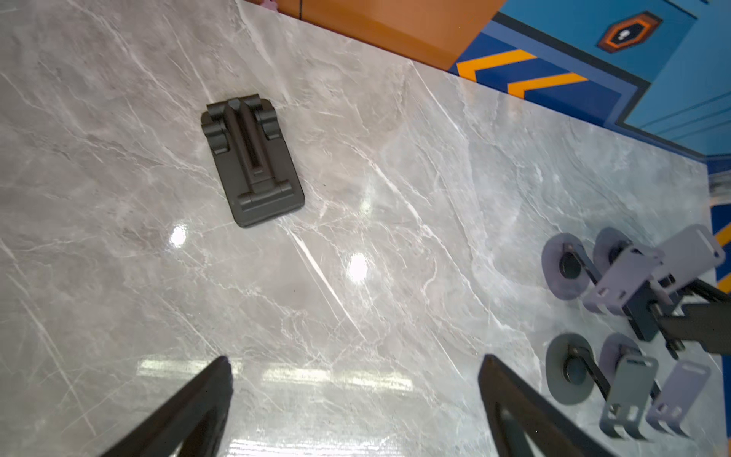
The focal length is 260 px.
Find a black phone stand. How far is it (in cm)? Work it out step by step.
Pixel: (251, 162)
Endpoints: (217, 170), (286, 145)
Apparent size = √((286 - 217)² + (170 - 145)²) = 73 px
Real size ≈ 6.6 cm
Distance = focal length × real size / apparent size = 260 × 6.6 / 73 = 23.5 cm
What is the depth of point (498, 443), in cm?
8.6
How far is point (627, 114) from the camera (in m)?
0.376
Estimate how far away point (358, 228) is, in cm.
28.2
